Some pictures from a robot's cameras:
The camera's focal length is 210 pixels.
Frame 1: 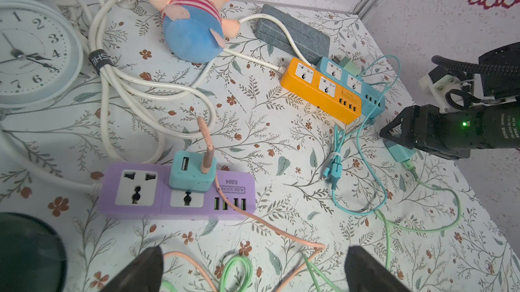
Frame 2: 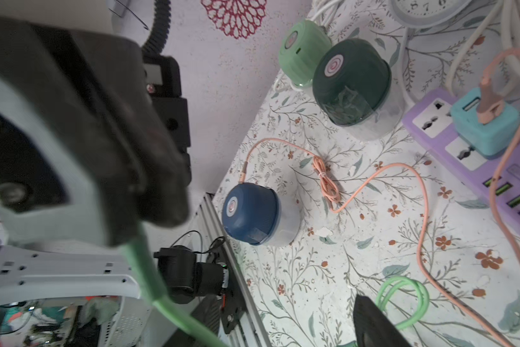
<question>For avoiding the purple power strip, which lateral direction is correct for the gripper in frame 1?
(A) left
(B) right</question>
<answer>B</answer>
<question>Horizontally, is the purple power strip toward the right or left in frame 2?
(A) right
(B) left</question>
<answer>A</answer>
